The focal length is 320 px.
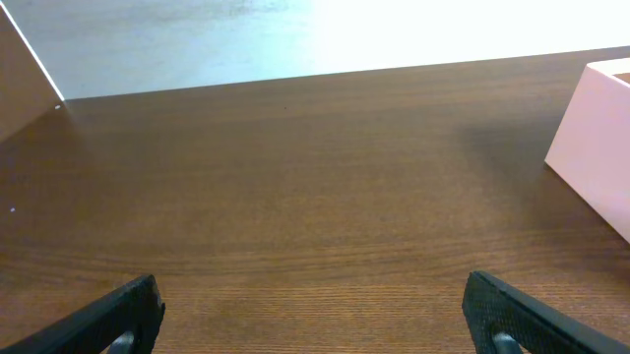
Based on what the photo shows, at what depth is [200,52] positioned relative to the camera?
0.563 m

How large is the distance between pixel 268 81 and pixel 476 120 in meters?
0.358

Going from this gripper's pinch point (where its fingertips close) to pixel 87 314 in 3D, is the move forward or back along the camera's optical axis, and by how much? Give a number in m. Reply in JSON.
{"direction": "back", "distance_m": 0.027}

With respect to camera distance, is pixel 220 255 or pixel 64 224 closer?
pixel 220 255

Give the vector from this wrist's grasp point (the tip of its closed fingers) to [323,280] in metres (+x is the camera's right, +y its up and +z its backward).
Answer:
(0.007, -0.048, -0.157)

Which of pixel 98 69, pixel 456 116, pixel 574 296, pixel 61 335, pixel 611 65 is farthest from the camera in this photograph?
pixel 98 69

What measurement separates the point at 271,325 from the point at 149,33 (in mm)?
540

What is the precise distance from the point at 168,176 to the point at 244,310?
21.9 centimetres

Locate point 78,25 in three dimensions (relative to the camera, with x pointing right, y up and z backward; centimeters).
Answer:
(-40.6, 26.1, -54.0)

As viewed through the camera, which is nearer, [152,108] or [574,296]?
[574,296]

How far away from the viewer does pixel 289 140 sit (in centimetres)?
41.8

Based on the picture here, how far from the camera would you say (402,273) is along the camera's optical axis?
24.9cm

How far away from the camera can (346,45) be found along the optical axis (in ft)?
1.792

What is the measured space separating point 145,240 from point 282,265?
144mm

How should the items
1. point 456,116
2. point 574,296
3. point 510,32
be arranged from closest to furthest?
1. point 574,296
2. point 456,116
3. point 510,32

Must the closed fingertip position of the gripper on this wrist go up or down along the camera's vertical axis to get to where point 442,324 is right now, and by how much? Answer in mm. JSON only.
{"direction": "down", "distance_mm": 66}

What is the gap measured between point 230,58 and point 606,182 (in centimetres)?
54.3

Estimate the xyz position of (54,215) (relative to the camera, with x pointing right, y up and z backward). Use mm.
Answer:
(-293, -43, -355)

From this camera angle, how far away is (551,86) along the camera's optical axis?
45.0 cm

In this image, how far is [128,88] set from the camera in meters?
0.609

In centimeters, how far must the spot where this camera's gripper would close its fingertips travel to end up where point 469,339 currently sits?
16.6

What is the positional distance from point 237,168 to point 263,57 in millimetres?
273

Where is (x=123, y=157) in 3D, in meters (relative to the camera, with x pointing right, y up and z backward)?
(-0.263, 0.027, -0.434)

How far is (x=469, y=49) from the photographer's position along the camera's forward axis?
1.774 ft

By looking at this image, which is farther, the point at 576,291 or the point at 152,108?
the point at 152,108

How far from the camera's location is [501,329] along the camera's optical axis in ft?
0.259

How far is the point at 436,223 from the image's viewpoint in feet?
0.928
